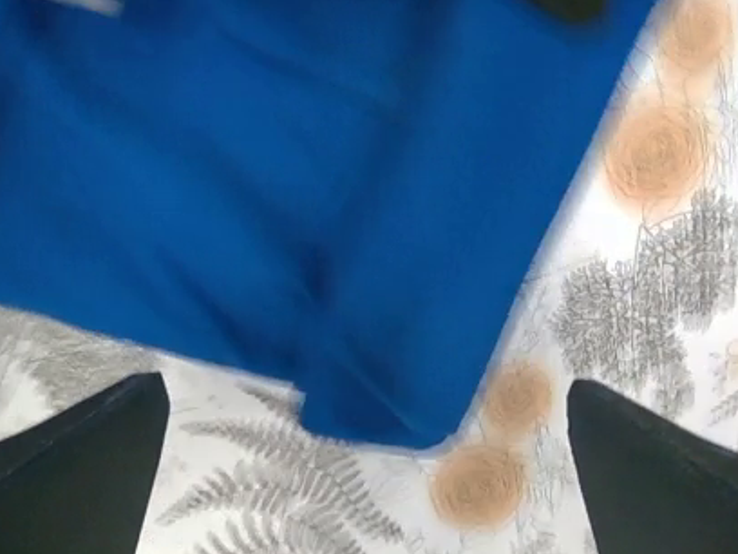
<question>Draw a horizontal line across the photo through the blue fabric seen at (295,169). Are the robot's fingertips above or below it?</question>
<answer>below</answer>
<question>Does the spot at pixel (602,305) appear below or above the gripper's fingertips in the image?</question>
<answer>above</answer>
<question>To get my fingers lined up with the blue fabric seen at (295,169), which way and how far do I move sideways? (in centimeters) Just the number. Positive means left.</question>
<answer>+2.5</answer>
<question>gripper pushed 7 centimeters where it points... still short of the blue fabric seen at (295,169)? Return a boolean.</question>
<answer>true</answer>
